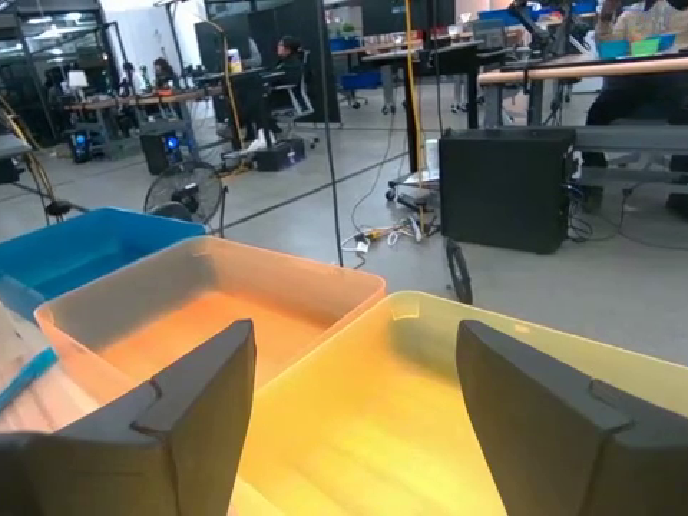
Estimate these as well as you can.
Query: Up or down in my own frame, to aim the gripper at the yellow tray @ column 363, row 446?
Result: down
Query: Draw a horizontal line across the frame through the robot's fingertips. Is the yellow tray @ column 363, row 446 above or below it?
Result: below
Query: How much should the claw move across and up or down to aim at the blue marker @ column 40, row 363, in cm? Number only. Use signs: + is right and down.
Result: (-26.9, 18.7)
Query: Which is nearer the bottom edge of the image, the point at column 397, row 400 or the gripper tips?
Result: the point at column 397, row 400
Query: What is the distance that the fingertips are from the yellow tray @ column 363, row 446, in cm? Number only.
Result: 21.4
